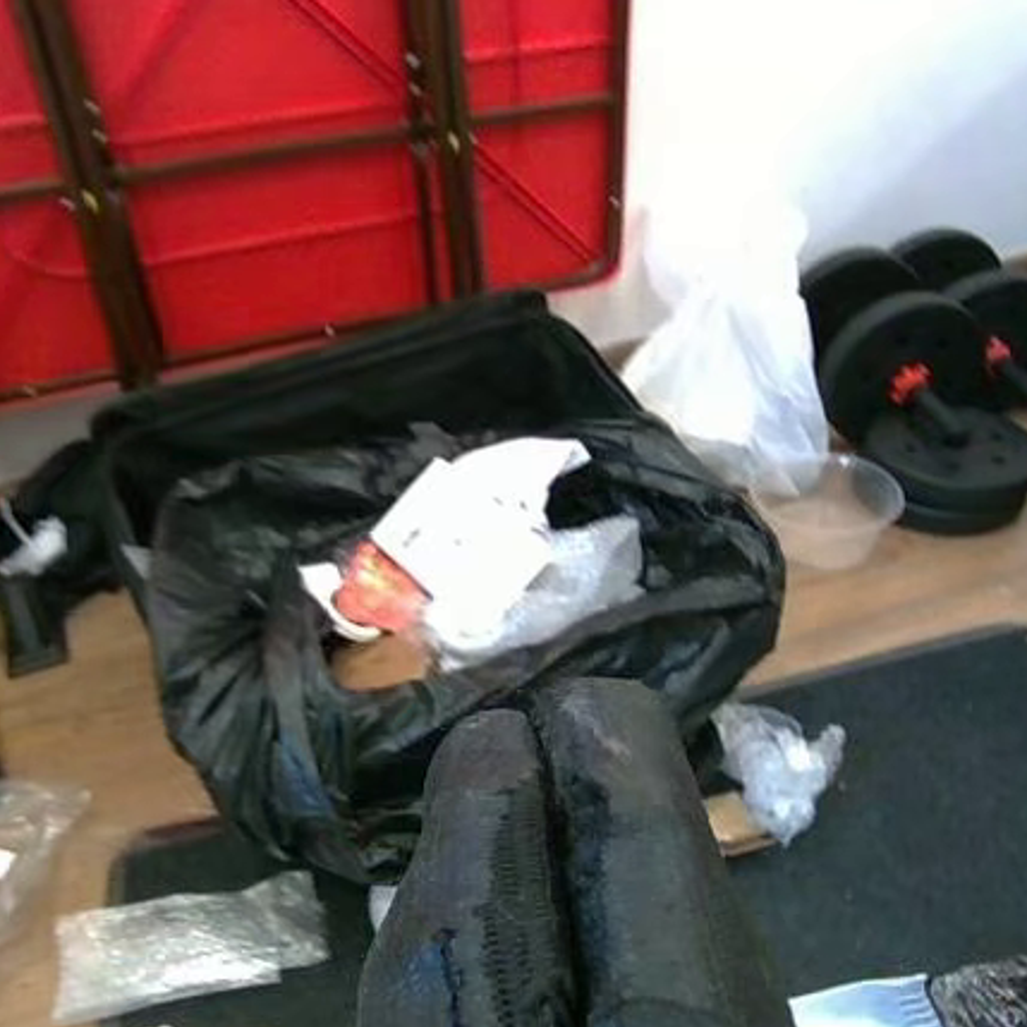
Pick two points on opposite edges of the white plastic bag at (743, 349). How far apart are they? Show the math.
Actual size ≈ 21.4 cm
Edge pixels: (637, 349), (810, 349)
Size in pixels = 810 - 637 = 173 px
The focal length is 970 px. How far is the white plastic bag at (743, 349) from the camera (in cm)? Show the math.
Distance = focal length × actual size / size in pixels = 970 × 21.4 / 173 = 120.0 cm
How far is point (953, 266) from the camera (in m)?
1.371
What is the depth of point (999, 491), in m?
1.125
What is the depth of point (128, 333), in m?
1.062
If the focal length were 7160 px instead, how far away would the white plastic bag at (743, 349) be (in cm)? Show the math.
Distance = focal length × actual size / size in pixels = 7160 × 21.4 / 173 = 885.7 cm
